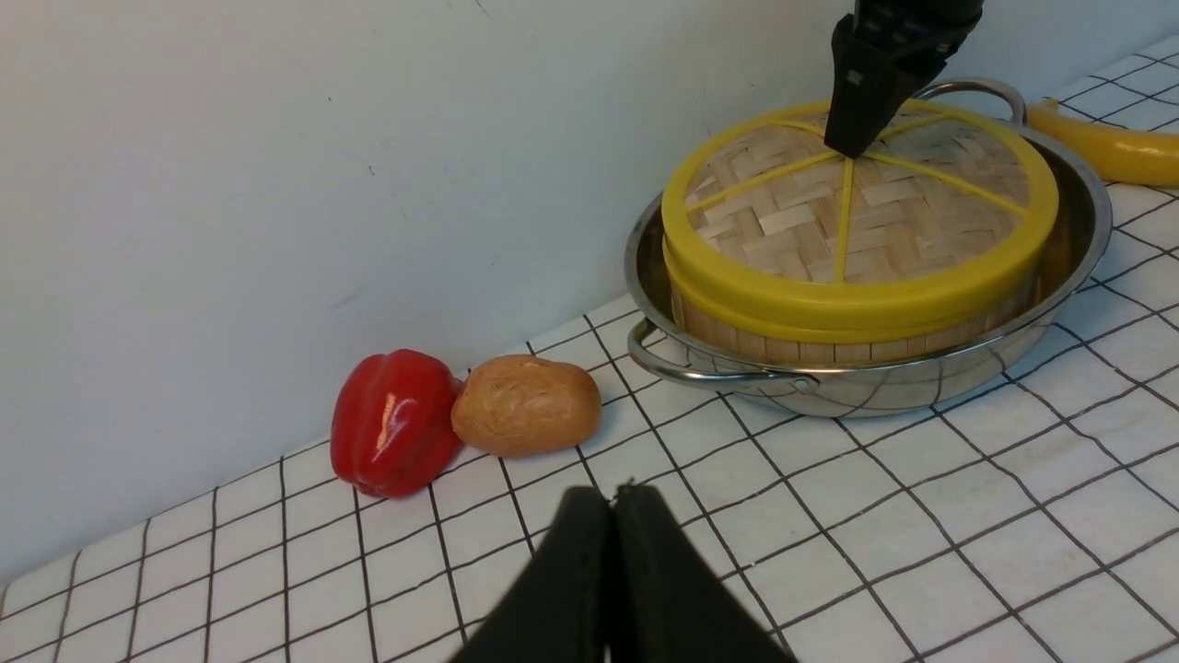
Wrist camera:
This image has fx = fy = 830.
Operator: A tight bounding box around the lid at (836, 250) must grow to also include the red bell pepper at (394, 440). Which side edge has to be pushed outward, the left or right one?
Robot: left
Operator: With sorted(objs, key=lambda o: -o.x), would the lid at (836, 250) appear before or after a detection at the image's centre column?
Robot: before
Operator: If a hook dragged the red bell pepper at (394, 440) horizontally until it reached the nearer side edge of the picture, would it move left or right?
Robot: left
Operator: Would the left arm have the shorter reach to the shiny steel pot at (866, 389), if arms stood at the photo's left and right edges?
Robot: no
